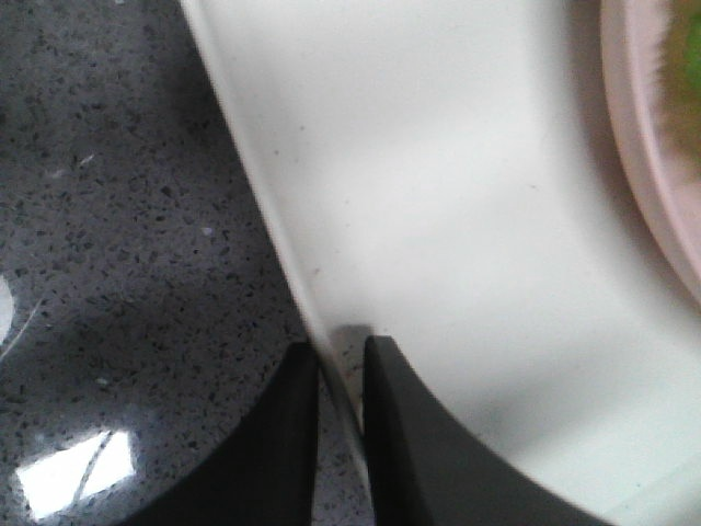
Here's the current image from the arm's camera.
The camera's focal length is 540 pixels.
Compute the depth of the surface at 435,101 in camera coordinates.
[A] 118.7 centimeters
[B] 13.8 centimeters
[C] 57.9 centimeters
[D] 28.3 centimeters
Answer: B
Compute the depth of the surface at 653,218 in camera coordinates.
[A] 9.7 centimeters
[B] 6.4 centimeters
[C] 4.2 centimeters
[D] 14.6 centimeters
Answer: D
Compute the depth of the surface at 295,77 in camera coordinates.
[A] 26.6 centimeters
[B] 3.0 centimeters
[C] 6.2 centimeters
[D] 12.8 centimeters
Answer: D
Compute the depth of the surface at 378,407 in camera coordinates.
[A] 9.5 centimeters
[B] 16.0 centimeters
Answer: A
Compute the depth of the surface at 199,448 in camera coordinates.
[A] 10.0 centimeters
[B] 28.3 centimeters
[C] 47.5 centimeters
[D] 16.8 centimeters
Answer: D
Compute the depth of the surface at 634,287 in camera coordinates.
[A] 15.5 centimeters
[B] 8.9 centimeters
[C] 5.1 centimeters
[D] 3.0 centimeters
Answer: A
